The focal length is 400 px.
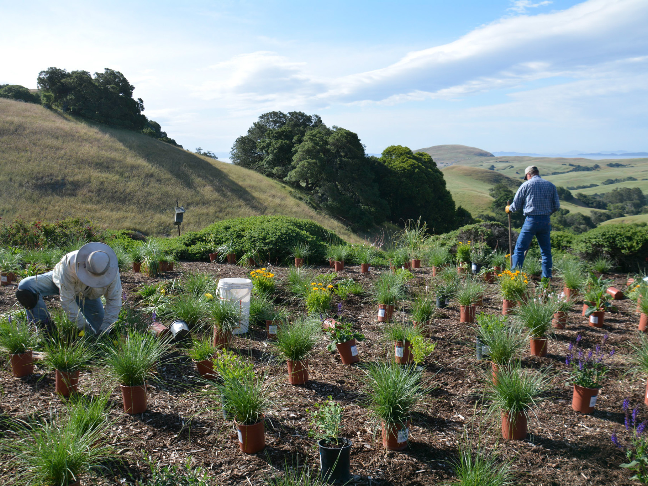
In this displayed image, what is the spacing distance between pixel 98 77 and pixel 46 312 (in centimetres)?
3767

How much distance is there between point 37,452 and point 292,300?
3.88 m

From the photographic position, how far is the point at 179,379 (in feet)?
12.4

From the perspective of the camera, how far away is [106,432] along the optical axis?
288cm

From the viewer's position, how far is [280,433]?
2974 millimetres

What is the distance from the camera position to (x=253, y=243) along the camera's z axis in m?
8.56

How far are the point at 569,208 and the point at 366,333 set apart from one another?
169 ft

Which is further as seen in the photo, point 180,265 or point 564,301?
point 180,265

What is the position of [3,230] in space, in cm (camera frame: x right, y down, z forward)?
(-957, -39, 1179)

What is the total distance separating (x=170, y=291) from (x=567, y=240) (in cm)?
854

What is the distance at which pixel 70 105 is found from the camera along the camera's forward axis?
3300cm

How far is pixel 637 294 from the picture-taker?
5322mm

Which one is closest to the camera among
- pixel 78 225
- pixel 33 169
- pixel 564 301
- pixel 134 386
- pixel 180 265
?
pixel 134 386

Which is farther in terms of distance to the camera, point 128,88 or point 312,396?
point 128,88

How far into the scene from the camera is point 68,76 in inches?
1328

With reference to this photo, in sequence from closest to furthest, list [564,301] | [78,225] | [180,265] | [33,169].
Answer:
[564,301] < [180,265] < [78,225] < [33,169]

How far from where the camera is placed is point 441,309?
5.73 meters

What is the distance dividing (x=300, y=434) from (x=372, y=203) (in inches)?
1086

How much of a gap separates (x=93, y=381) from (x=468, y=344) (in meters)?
3.74

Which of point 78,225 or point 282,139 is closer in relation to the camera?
point 78,225

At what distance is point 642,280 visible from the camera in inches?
238

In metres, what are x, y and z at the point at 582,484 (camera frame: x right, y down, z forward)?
(1.55, 1.45, 2.48)

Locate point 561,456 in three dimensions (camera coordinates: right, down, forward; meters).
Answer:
(1.57, 1.41, 2.73)
